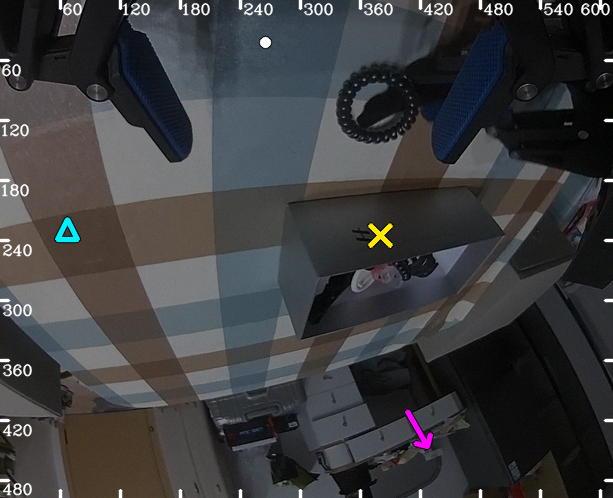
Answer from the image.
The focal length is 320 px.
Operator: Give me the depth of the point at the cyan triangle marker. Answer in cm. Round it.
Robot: 16
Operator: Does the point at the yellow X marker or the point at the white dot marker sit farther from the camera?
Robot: point at the yellow X marker
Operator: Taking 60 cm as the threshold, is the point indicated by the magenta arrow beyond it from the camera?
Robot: yes
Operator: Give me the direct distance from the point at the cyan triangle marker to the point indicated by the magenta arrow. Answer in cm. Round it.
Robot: 205
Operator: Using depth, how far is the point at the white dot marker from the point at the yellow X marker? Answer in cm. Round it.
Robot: 14
